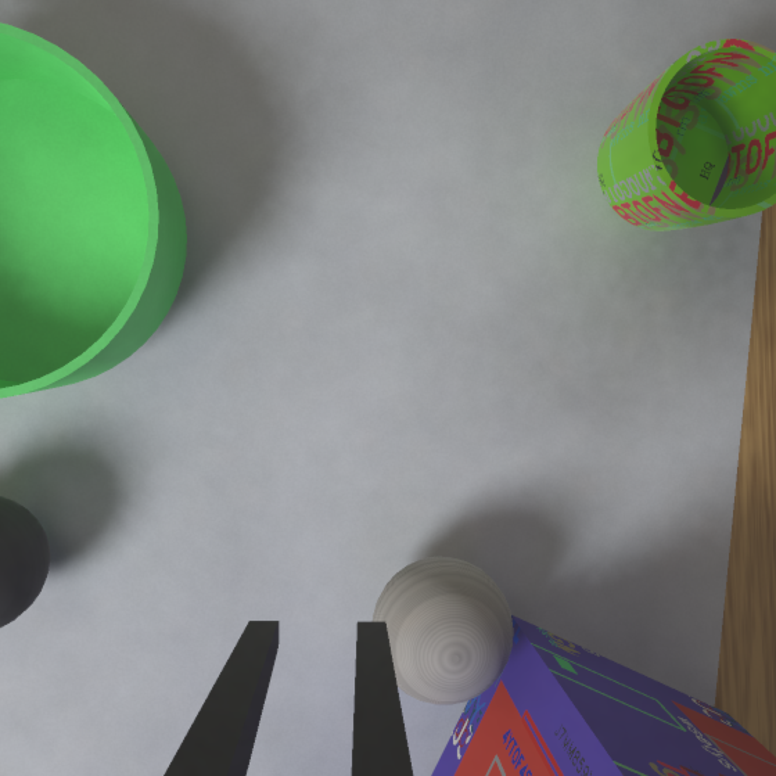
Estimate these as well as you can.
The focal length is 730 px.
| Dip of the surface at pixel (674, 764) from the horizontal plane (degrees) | 90 |
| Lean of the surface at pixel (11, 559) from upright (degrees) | 37 |
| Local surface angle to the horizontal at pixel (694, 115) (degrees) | 0 |
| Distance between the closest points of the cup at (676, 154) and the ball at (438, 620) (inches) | 4.7 |
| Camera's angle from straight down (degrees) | 7 |
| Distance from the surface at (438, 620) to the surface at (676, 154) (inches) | 6.4 |
